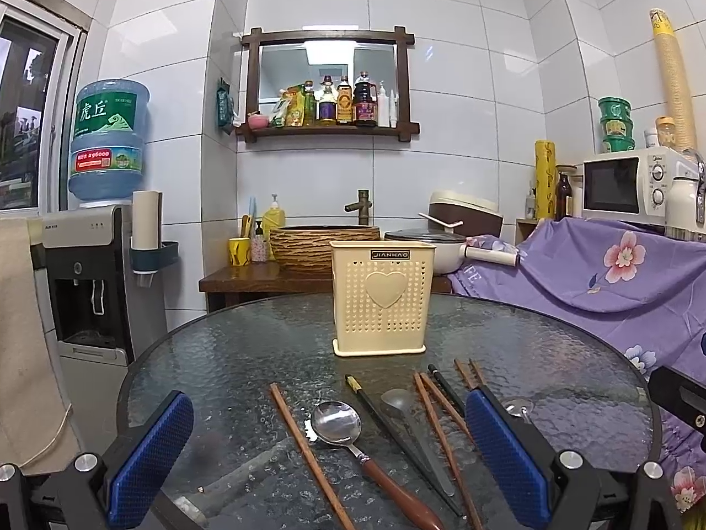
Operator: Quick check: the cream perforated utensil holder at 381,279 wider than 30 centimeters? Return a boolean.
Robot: False
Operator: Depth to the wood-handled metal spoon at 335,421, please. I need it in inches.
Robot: About 11 inches
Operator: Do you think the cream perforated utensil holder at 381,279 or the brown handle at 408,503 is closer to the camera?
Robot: The brown handle
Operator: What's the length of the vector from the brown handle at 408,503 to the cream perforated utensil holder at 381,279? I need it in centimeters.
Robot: About 30 centimeters
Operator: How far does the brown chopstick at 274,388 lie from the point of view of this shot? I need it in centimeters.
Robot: About 37 centimeters
